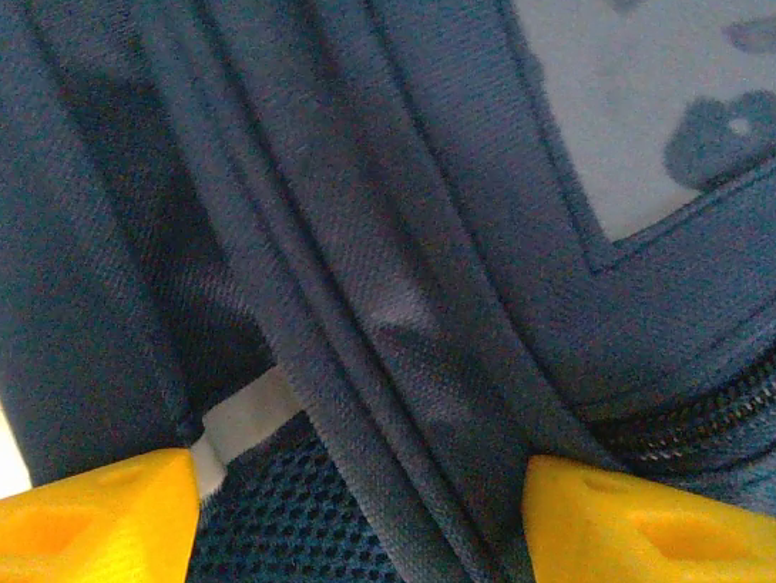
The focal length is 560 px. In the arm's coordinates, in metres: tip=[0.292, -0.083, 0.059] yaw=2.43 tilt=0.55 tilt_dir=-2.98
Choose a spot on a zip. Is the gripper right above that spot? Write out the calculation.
Zip: pixel (685, 436)
Spot straight below the gripper: (362, 481)
Offset right in the picture ≈ 0.047 m
Offset up in the picture ≈ 0.009 m
Picture right, in the arm's axes = (cos(yaw), sin(yaw)) = (cos(2.43), sin(2.43)) = (-0.757, 0.653)
Picture up, in the arm's axes = (-sin(yaw), cos(yaw)) = (-0.653, -0.757)
Move = offset right * picture right + offset up * picture up = 0.047 * (-0.757, 0.653) + 0.009 * (-0.653, -0.757) = (-0.041, 0.024) m
Goal = tip + move = (0.292, -0.083) + (-0.041, 0.024) = (0.251, -0.059) m
Length of the move = sqrt((-0.041)^2 + 0.024^2) = 0.048 m
Lined up (within 0.02 m)? 0.048 >= 0.02, so no
